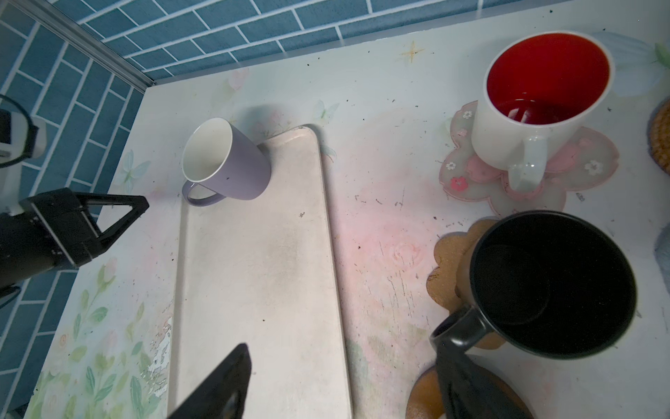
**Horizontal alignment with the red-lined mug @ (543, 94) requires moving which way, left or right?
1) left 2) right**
2

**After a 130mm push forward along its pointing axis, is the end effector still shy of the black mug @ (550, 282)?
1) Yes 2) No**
2

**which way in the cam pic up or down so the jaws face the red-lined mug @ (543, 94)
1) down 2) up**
2

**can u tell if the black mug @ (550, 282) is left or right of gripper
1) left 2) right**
2

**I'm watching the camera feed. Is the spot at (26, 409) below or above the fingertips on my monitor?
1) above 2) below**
2

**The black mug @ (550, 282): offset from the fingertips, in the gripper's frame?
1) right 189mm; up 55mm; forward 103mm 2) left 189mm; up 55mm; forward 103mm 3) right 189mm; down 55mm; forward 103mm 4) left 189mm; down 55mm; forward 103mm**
3

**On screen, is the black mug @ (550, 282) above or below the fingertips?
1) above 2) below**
1

